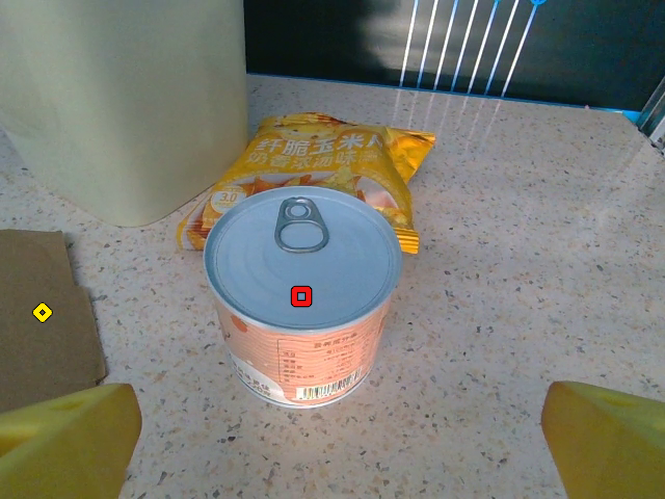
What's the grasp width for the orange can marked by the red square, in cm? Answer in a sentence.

The real-world width of the orange can marked by the red square is close to 6.8 centimetres.

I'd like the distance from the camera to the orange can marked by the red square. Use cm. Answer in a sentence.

From the viewpoint of this photo, the orange can marked by the red square is 14.0 centimetres away.

